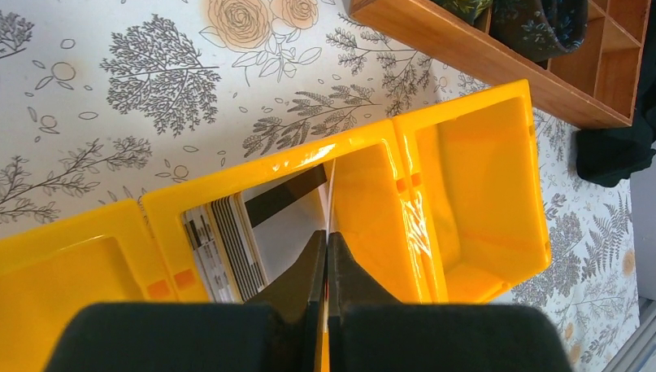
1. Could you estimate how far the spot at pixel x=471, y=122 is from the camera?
26.5 centimetres
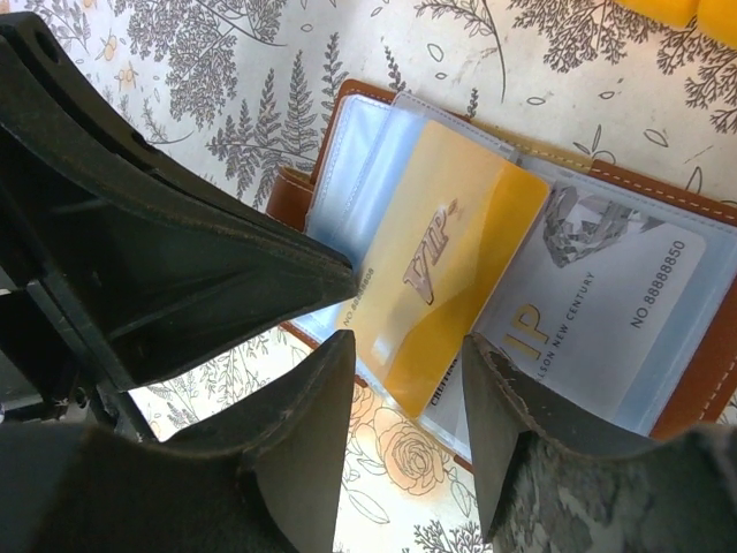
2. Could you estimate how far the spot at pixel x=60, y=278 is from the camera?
13.4 centimetres
